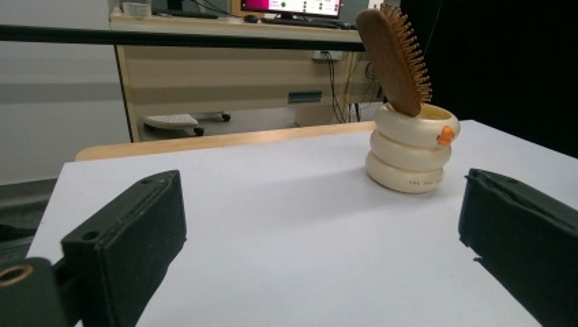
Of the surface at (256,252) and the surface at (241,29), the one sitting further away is the surface at (241,29).
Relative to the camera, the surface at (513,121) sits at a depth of 129.9 cm.
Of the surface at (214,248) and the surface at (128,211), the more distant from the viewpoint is the surface at (214,248).
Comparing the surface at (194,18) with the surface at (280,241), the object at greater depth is the surface at (194,18).
